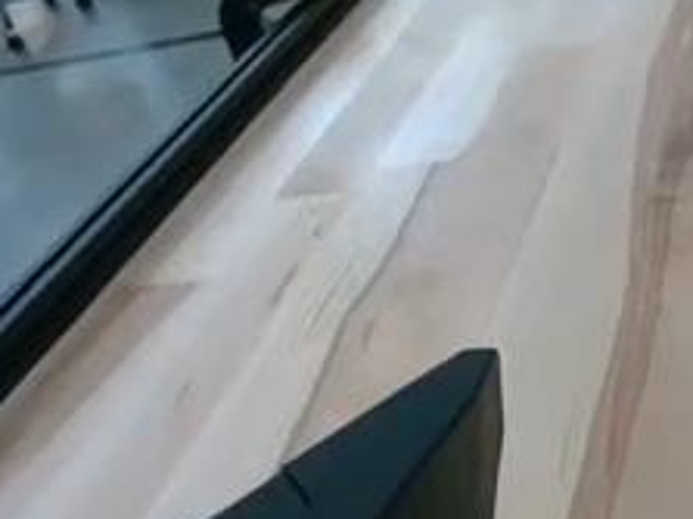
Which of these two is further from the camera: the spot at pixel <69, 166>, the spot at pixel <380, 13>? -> The spot at pixel <69, 166>
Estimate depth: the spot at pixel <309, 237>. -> 42.0 cm
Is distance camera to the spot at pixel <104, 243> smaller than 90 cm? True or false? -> True
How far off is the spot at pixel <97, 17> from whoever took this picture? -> 426.7 cm
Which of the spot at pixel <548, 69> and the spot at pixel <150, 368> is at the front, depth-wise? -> The spot at pixel <150, 368>
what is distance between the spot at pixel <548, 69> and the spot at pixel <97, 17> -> 403.7 cm
